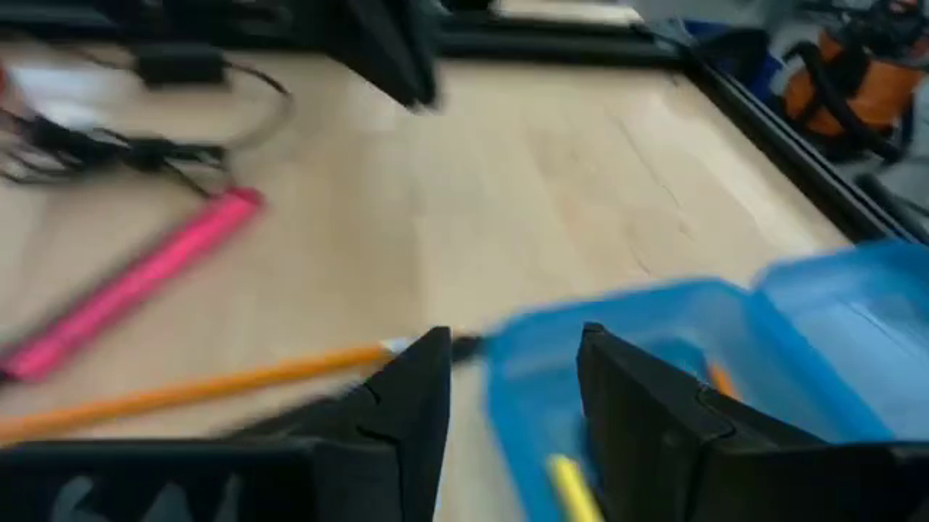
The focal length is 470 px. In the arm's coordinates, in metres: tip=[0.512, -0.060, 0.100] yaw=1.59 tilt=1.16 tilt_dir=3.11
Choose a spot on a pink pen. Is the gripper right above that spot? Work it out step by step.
Pink pen: at (102, 306)
Spot straight below the gripper: (464, 500)
Offset right in the image ≈ -0.162 m
Offset up in the image ≈ 0.069 m
Image right, in the arm's axes = (cos(yaw), sin(yaw)) = (cos(1.59), sin(1.59)) = (-0.019, 1.000)
Image up, in the arm's axes = (-sin(yaw), cos(yaw)) = (-1.000, -0.019)
Move = offset right × image right + offset up × image up = -0.162 × (-0.019, 1.000) + 0.069 × (-1.000, -0.019) = (-0.066, -0.163) m
Target = tip + move = (0.512, -0.060) + (-0.066, -0.163) = (0.446, -0.223) m
Length of the move = √((-0.066)² + (-0.163)²) = 0.176 m
Lined up (within 0.02 m)? 0.176 ≥ 0.02, so no
